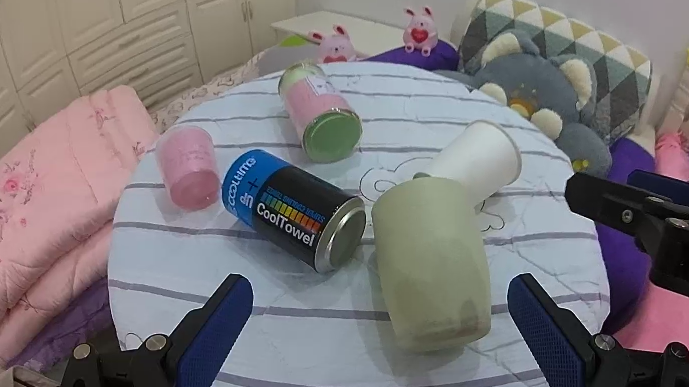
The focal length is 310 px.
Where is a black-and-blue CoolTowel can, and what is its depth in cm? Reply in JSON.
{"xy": [297, 209], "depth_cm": 21.0}
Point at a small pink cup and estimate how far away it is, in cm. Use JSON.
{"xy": [185, 150], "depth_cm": 25.4}
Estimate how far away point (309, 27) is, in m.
1.453
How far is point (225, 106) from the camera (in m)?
0.406
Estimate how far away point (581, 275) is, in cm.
23.2
